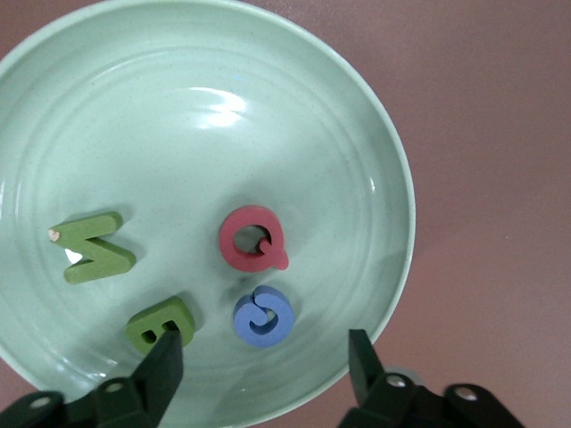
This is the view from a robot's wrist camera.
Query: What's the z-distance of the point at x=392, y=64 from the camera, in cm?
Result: 16.8 cm
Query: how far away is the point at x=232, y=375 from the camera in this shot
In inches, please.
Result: 7.4 in
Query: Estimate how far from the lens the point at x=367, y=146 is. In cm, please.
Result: 16.2 cm
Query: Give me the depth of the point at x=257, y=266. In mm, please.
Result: 175 mm
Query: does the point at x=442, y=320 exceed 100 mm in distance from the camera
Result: Yes
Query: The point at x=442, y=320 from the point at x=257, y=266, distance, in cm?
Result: 12.1 cm
